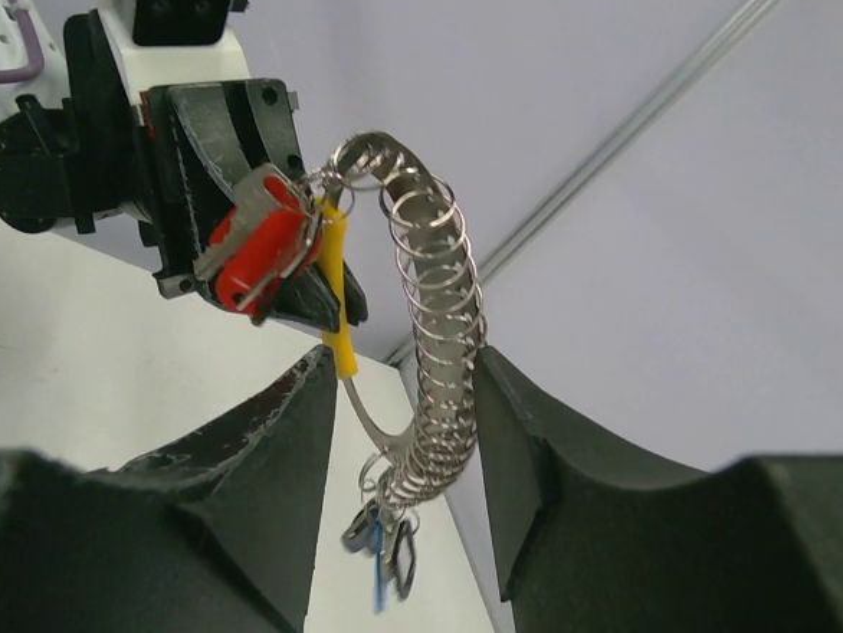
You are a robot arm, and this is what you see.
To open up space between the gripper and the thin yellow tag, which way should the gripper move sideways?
Right.
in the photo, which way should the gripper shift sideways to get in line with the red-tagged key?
Left.
